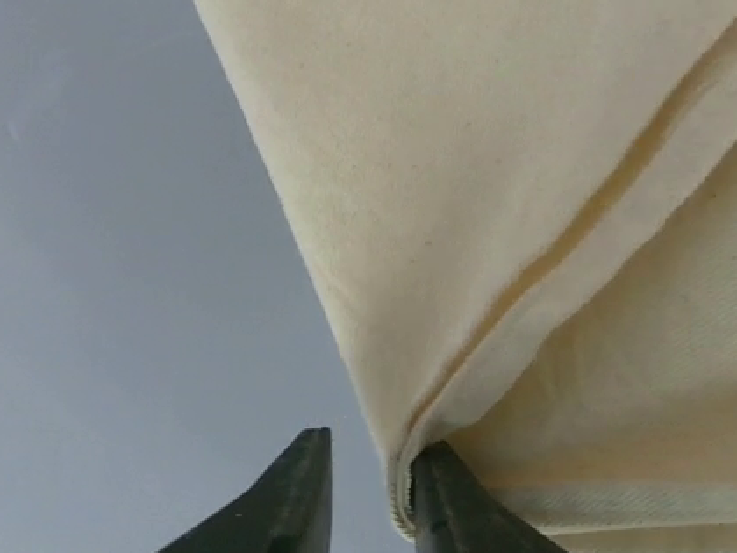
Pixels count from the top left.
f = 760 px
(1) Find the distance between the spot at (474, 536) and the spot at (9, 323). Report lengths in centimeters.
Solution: 24
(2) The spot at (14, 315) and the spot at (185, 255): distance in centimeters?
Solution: 7
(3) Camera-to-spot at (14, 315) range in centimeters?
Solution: 28
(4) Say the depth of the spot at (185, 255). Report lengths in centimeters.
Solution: 31
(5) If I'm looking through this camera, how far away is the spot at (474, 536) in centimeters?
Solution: 8
